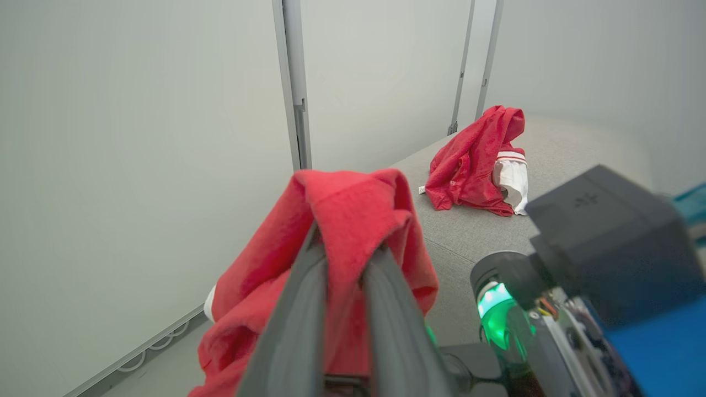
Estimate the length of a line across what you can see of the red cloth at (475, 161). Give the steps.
Real size: about 16.4 cm
Edges: (468, 206), (484, 112)
Size in the image = sqrt((484 - 468)^2 + (206 - 112)^2) = 95 px
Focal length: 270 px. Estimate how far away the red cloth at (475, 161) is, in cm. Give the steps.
Distance from the camera = focal length * real size / size in the image = 270 * 16.4 / 95 = 46.6 cm
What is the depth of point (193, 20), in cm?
47.1
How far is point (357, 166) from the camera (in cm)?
99.0
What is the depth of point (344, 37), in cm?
75.5
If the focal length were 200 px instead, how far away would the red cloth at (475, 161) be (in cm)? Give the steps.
Distance from the camera = focal length * real size / size in the image = 200 * 16.4 / 95 = 34.5 cm
